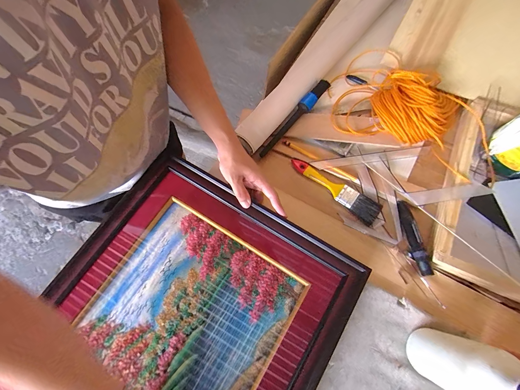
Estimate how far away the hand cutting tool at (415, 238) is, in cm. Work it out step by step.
Edge pixels: (397, 201), (427, 276)
True size across the line of sight ≈ 14.4 cm
Apparent size = √((427 − 397)² + (276 − 201)²) = 81 px
Focal length ≈ 240 px
Distance from the camera = focal length × true size ÷ apparent size = 240 × 14.4 ÷ 81 = 42.7 cm
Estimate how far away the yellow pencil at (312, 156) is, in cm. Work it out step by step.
Edge pixels: (282, 141), (359, 184)
True size across the line of sight ≈ 18.4 cm
Apparent size = √((359 − 282)² + (184 − 141)²) = 88 px
Distance from the camera = focal length × true size ÷ apparent size = 240 × 18.4 ÷ 88 = 50.2 cm
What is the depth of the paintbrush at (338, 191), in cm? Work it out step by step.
Edge pixels: (291, 164), (383, 219)
True size across the line of sight ≈ 21.3 cm
Apparent size = √((383 − 291)² + (219 − 164)²) = 107 px
Distance from the camera = focal length × true size ÷ apparent size = 240 × 21.3 ÷ 107 = 47.8 cm
